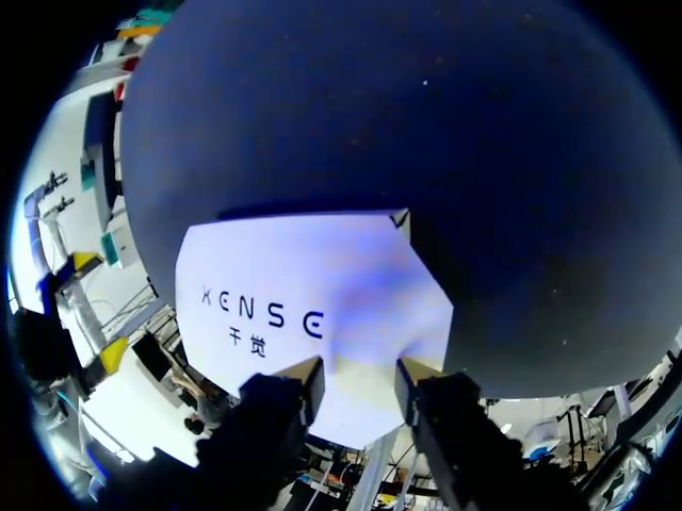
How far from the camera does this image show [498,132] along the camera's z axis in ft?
0.300

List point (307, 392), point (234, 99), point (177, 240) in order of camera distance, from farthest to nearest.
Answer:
point (177, 240) > point (234, 99) > point (307, 392)

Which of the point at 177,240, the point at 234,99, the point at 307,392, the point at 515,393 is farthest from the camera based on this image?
the point at 177,240

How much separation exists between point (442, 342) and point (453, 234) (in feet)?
0.221

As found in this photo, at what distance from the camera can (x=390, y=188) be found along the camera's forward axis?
13.4cm

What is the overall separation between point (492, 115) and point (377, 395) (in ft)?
0.610

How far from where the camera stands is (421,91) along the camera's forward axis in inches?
3.77

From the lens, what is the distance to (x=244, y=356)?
165 mm

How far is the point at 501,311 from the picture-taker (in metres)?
0.142

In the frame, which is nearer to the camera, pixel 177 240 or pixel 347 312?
pixel 347 312

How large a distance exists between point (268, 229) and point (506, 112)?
0.172m

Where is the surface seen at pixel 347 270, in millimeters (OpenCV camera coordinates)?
(-4, -1, 122)

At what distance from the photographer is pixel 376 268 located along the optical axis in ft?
0.384

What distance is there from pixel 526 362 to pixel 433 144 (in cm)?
20.3

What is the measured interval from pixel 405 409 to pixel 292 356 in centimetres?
8.6

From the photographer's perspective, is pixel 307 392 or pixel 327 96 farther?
pixel 327 96

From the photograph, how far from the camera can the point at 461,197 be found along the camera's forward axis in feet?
0.393

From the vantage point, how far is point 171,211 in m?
0.241

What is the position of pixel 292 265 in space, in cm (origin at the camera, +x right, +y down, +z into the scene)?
(-4.0, -0.4, 13.5)

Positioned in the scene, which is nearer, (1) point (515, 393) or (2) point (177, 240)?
(1) point (515, 393)

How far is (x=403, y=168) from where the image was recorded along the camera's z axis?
0.410 feet

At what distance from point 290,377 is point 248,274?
0.307ft

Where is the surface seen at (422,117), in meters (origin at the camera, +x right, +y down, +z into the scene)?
(0.039, -0.092, 0.105)
